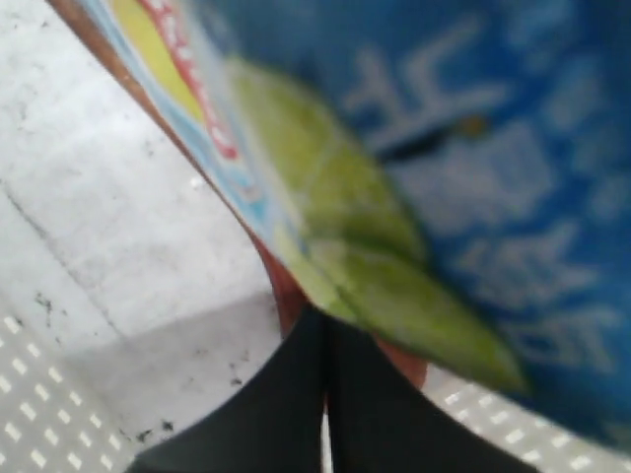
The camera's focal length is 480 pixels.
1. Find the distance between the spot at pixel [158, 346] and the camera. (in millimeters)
146 mm
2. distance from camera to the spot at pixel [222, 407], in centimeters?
7.1 cm
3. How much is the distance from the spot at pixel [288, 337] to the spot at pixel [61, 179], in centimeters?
7.8 cm
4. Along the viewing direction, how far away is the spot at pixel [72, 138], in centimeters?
12.7 cm
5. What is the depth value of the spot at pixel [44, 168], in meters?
0.128 m
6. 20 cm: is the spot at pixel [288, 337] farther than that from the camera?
No
